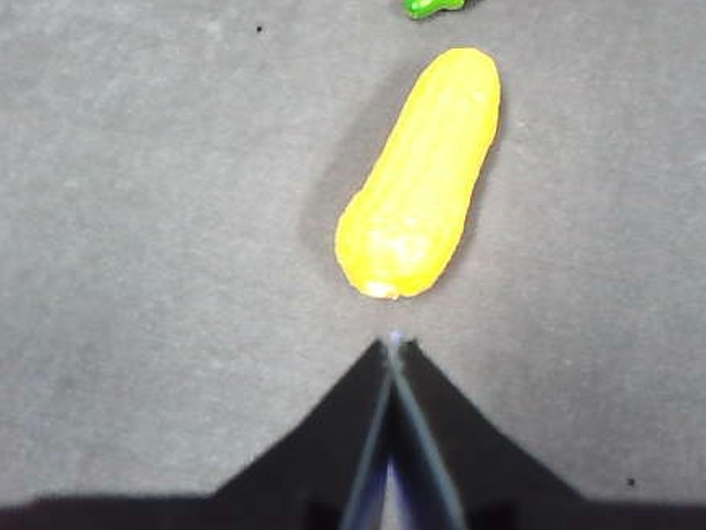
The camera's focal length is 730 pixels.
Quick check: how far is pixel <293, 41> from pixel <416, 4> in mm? 64 mm
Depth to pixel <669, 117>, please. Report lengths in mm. 344 mm
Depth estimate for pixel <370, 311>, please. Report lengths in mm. 295 mm
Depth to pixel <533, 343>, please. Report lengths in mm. 291 mm
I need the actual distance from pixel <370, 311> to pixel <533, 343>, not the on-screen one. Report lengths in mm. 67 mm
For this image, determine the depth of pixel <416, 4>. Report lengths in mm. 356 mm
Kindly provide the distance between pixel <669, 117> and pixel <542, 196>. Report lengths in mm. 84 mm
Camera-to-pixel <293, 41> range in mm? 357 mm
